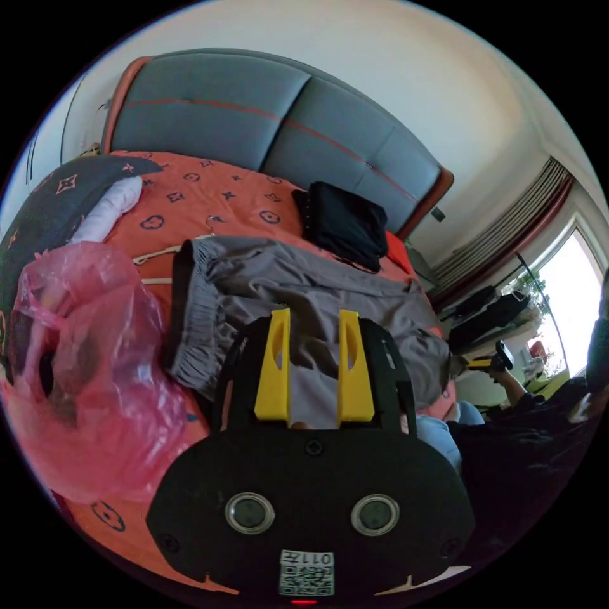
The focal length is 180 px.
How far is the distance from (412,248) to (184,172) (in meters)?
1.736

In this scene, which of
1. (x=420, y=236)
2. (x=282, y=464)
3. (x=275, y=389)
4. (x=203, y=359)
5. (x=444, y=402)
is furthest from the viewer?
(x=420, y=236)

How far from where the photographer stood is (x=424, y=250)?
1.493 metres

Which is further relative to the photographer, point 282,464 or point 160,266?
point 160,266

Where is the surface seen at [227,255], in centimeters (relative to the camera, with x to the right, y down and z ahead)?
(-16.8, -11.4, 34.5)

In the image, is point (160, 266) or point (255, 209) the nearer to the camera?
point (160, 266)

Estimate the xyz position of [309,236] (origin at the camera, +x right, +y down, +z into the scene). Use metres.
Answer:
(0.007, -0.244, 0.567)

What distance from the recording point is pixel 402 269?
88.9 centimetres

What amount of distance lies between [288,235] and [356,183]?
62.0 centimetres

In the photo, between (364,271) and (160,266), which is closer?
(160,266)

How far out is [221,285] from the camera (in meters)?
0.320

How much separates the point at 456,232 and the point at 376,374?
2.058 meters

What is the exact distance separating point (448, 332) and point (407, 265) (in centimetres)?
91.6

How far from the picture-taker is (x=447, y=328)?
129.8 cm

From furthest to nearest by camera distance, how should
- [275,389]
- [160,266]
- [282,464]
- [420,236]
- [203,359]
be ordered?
[420,236] > [160,266] > [203,359] > [275,389] > [282,464]

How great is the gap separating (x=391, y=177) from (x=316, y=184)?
0.523 m

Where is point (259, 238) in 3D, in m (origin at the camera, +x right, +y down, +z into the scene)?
(-0.113, -0.169, 0.397)

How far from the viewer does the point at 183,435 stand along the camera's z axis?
0.184 m

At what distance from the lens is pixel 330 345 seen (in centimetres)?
33.7

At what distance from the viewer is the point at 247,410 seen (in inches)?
2.42

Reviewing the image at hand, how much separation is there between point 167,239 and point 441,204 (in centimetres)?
180.5

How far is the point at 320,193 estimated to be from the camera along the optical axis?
603 millimetres

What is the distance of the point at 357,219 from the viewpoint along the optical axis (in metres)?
0.643
